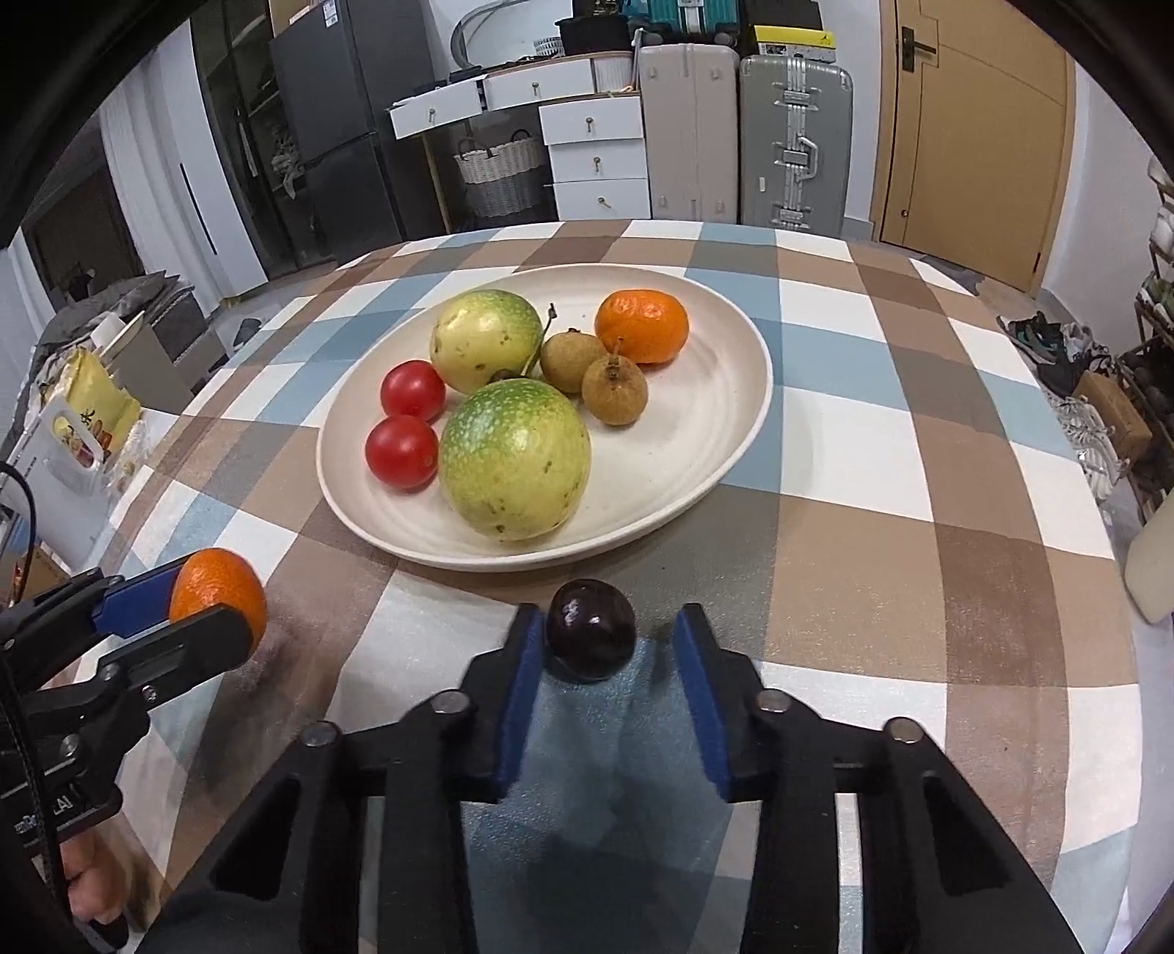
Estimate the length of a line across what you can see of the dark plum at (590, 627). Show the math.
Actual span ≈ 2.8 cm
Edge pixels: (590, 579), (590, 682)
Apparent span = 682 - 579 = 103 px
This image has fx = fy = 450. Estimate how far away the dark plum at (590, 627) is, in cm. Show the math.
Distance from the camera = focal length · actual span / apparent span = 450 · 2.8 / 103 = 12.2 cm
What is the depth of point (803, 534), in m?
0.147
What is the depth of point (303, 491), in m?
0.188
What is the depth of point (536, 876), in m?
0.090
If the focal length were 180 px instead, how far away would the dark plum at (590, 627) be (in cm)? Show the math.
Distance from the camera = focal length · actual span / apparent span = 180 · 2.8 / 103 = 4.9 cm
